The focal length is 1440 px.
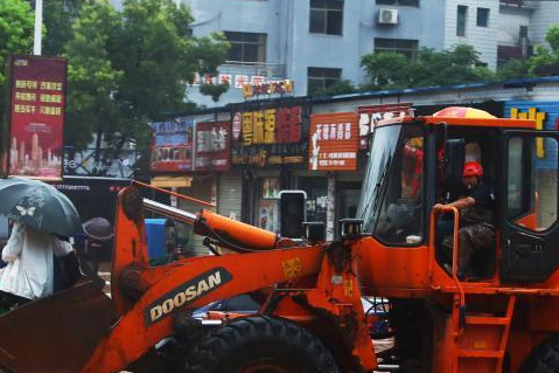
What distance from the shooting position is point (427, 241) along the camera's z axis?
11463 mm

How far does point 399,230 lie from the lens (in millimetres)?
11609

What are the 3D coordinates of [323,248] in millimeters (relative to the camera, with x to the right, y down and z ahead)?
(360, 502, 11707)

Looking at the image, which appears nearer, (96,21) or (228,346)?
(228,346)

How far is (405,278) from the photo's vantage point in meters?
11.5

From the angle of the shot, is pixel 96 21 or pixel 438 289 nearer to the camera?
pixel 438 289

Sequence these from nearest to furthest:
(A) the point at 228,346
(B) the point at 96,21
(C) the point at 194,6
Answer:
(A) the point at 228,346 → (B) the point at 96,21 → (C) the point at 194,6

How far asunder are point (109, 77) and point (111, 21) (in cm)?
253

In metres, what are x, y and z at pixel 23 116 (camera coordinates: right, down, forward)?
(-5.86, -1.60, 33.58)

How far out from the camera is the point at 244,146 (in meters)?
49.6

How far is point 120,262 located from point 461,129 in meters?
2.94

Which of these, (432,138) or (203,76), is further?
(203,76)

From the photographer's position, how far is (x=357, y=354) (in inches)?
454

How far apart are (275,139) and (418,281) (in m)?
35.6

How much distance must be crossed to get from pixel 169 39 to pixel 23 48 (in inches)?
430

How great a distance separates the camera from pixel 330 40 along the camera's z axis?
6903 centimetres

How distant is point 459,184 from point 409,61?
5519 cm

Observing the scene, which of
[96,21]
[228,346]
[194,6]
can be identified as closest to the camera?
[228,346]

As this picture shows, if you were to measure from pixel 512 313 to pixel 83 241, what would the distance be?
17723 mm

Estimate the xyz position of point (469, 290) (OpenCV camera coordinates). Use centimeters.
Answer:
(152, 83, 1144)

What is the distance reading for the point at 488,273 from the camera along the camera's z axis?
11642mm

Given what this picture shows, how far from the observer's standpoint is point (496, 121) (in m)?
11.7

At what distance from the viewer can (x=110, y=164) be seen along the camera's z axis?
58.0 m
